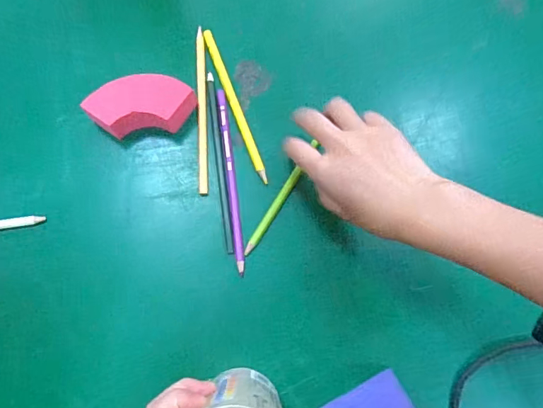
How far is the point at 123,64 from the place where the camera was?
1.451 feet

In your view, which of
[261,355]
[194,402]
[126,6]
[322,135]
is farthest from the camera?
[126,6]

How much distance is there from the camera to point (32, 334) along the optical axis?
1.233 ft

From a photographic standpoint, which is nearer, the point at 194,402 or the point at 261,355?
the point at 194,402

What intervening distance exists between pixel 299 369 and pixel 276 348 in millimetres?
25

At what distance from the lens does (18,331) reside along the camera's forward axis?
37.6 cm

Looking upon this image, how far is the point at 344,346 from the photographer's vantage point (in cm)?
39.2

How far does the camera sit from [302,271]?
399mm

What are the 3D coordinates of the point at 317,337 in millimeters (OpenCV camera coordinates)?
(39, 114, 391)

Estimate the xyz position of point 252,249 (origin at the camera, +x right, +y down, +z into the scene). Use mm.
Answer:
(-17, 40, 392)

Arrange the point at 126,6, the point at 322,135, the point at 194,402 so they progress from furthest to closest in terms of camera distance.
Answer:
the point at 126,6, the point at 322,135, the point at 194,402

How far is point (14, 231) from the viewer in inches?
15.37

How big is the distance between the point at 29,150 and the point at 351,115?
298 millimetres

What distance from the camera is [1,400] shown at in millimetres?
363

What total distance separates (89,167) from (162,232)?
94mm

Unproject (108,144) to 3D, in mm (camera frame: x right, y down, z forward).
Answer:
(-152, -56, 411)

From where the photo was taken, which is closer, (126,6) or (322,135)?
(322,135)

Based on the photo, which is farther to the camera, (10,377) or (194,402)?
(10,377)

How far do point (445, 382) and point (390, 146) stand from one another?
20.8 centimetres

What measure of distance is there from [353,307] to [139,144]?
243 millimetres

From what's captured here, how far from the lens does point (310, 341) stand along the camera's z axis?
38.9 cm

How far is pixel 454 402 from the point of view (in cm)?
37.9

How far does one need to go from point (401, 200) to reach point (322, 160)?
6.3 centimetres
